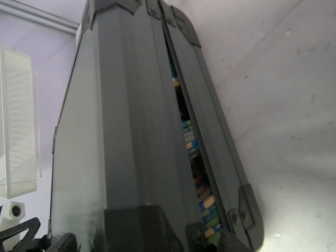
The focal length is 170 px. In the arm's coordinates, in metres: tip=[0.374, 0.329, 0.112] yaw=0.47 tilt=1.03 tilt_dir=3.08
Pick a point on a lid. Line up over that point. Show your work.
Lid: at (129, 129)
Where the gripper would land: (147, 242)
Offset right in the image: about -0.001 m
Offset up in the image: about 0.060 m
Image right, in the arm's axes = (cos(yaw), sin(yaw)) = (cos(0.47), sin(0.47)) = (0.892, 0.453)
Image up, in the arm's axes = (-sin(yaw), cos(yaw)) = (-0.453, 0.892)
Move = offset right * image right + offset up * image up = -0.001 * (0.892, 0.453) + 0.060 * (-0.453, 0.892) = (-0.028, 0.053) m
Target = tip + move = (0.374, 0.329) + (-0.028, 0.053) = (0.346, 0.382) m
Length of the move = sqrt((-0.028)^2 + 0.053^2) = 0.060 m
Already lined up (within 0.02 m)? 0.060 >= 0.02, so no
